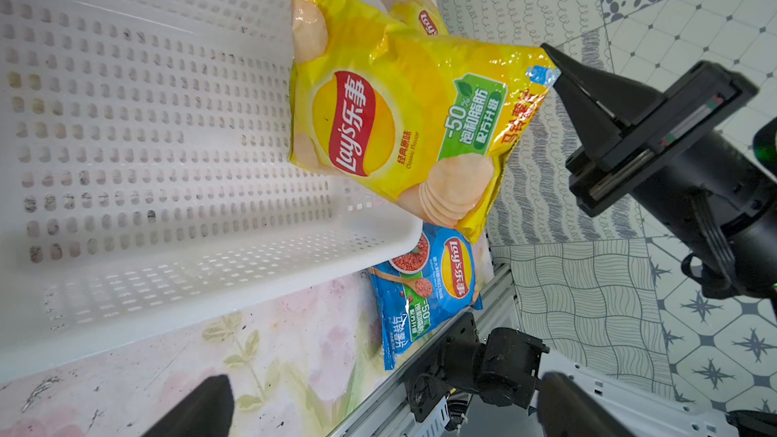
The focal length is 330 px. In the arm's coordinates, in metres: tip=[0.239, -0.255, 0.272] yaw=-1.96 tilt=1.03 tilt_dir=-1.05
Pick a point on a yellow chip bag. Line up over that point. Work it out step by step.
Yellow chip bag: pixel (415, 110)
Where the gripper would land: (160, 339)
Gap right in the picture ~ 0.071 m
Gap up in the picture ~ 0.137 m
Picture right, in the arm's axes = (cos(yaw), sin(yaw)) = (cos(-1.96), sin(-1.96)) = (-0.379, -0.925)
Picture up, in the arm's axes = (-sin(yaw), cos(yaw)) = (0.925, -0.379)
Move = gap right * picture right + gap up * picture up = 0.071 * (-0.379, -0.925) + 0.137 * (0.925, -0.379) = (0.100, -0.118) m
Goal = tip + move = (0.239, -0.255) + (0.100, -0.118) = (0.339, -0.373) m
Distance to move = sqrt(0.100**2 + (-0.118)**2) = 0.155 m
Lined up already (within 0.02 m)? 0.155 >= 0.02, so no
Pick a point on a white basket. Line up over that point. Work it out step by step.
White basket: pixel (122, 211)
Where the gripper would land: (160, 339)
Gap right in the picture ~ -0.042 m
Gap up in the picture ~ 0.091 m
Picture right, in the arm's axes = (cos(yaw), sin(yaw)) = (cos(-1.96), sin(-1.96)) = (-0.379, -0.925)
Picture up, in the arm's axes = (-sin(yaw), cos(yaw)) = (0.925, -0.379)
Move = gap right * picture right + gap up * picture up = -0.042 * (-0.379, -0.925) + 0.091 * (0.925, -0.379) = (0.100, 0.004) m
Goal = tip + move = (0.239, -0.255) + (0.100, 0.004) = (0.339, -0.251) m
Distance to move = sqrt(0.100**2 + 0.004**2) = 0.100 m
Lined up already (within 0.02 m)? 0.100 >= 0.02, so no
